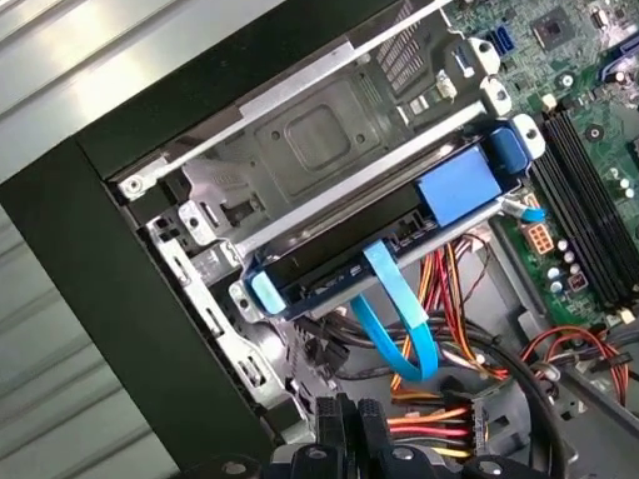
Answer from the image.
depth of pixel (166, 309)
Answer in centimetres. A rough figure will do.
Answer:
About 18 centimetres.
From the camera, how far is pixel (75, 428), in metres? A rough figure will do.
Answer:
About 0.37 metres.
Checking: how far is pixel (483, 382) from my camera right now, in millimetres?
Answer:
About 356 millimetres.
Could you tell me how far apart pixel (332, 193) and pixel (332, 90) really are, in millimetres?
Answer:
About 166 millimetres.
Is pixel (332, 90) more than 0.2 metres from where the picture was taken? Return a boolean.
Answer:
True
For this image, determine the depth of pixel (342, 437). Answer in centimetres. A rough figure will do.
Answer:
About 13 centimetres.
